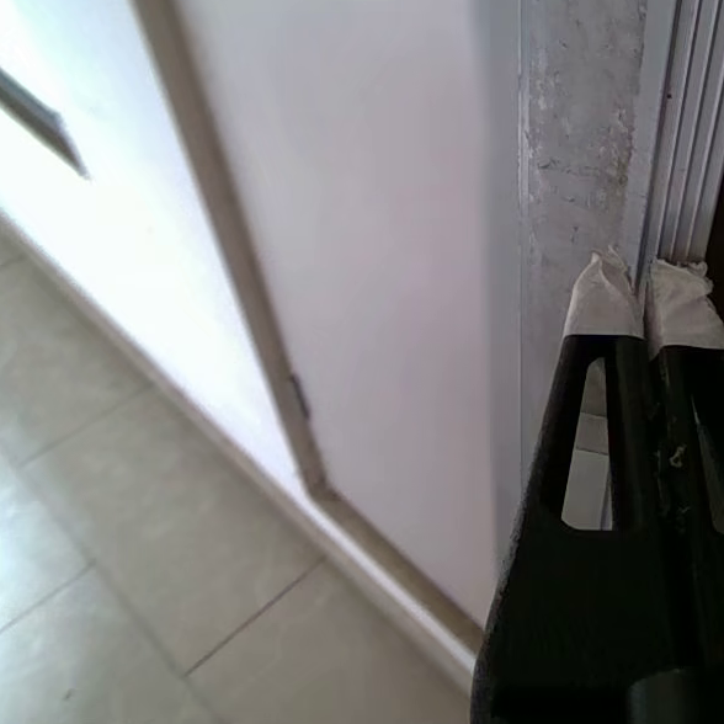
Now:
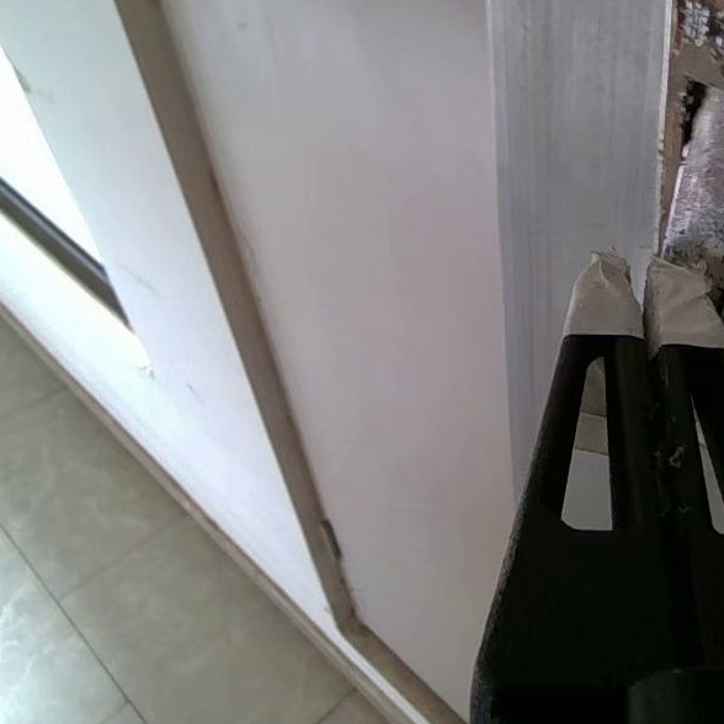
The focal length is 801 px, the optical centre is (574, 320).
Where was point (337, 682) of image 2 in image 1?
[307, 551]
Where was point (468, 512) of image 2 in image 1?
[438, 344]
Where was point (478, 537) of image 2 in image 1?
[449, 373]
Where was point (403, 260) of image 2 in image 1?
[370, 35]
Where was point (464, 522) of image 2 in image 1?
[435, 356]
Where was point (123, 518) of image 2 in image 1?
[87, 389]
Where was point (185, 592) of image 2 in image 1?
[151, 462]
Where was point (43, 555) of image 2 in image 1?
[4, 423]
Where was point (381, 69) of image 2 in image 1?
out of view
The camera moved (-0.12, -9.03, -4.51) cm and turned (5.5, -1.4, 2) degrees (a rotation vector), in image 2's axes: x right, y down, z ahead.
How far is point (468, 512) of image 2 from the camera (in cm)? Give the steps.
Same point in image 1: (438, 344)
Lens distortion: small
Corrected for the turn = (438, 344) rotated by (-5.5, 1.4, -2) degrees = (459, 426)
Parallax in y = 426 − 512 = -86 px
Pixels from centre = 426 − 320 = 106 px
Depth = (focal length × move down − pixels from centre × move ahead) ÷ parallax = (801 × (-9.03) − 106 × (-4.51)) ÷ (-86) = (-7233.03 − (-478.06)) ÷ (-86) = -6754.97 ÷ (-86) = 78.5 cm
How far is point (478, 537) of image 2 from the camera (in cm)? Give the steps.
Same point in image 1: (449, 373)
Lens distortion: small
Corrected for the turn = (449, 373) rotated by (-5.5, 1.4, -2) degrees = (471, 455)
Parallax in y = 455 − 537 = -82 px
Pixels from centre = 455 − 320 = 135 px
Depth = (focal length × move down − pixels from centre × move ahead) ÷ parallax = (801 × (-9.03) − 135 × (-4.51)) ÷ (-82) = (-7233.03 − (-608.85)) ÷ (-82) = -6624.18 ÷ (-82) = 80.8 cm
